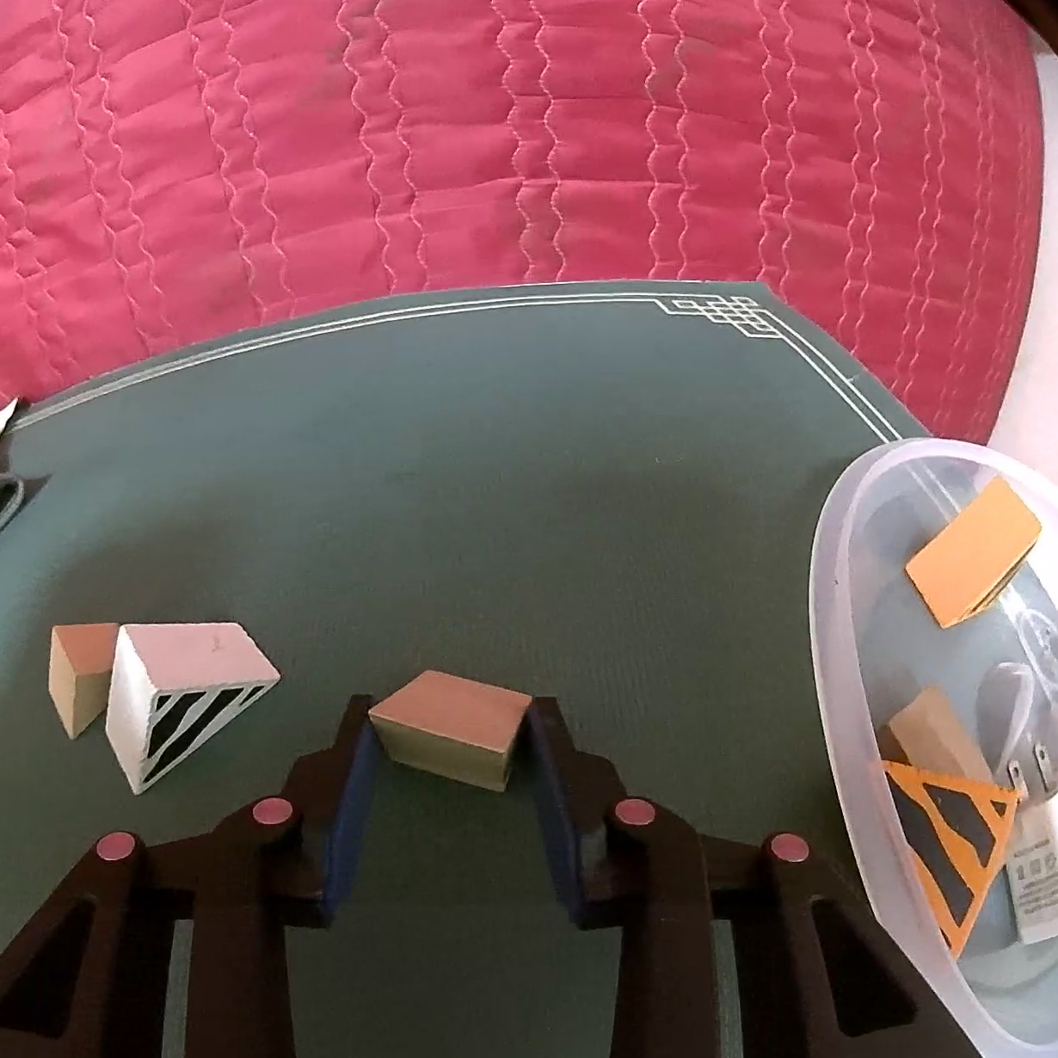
Prompt: From this camera angle, which side of the small tan block at [81, 674] should you avoid searching to find the tan wooden block at [449, 739]: right or left?
Response: left

Prompt: If one arm comes in from the left edge of the photo and another from the right, which arm is nearer to the small tan block at [81, 674], right or left?
Response: left

